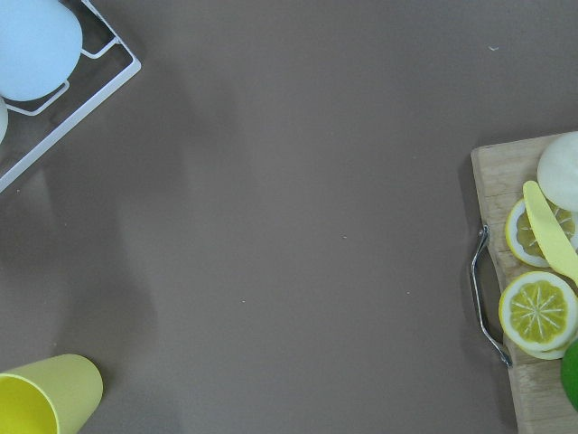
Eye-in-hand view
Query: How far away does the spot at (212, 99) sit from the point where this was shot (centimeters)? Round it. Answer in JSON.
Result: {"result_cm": 36}
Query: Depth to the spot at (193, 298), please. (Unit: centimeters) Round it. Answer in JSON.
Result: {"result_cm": 35}
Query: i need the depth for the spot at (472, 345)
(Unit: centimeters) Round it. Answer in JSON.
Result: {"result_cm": 34}
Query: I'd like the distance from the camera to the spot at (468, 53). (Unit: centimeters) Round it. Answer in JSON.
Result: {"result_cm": 35}
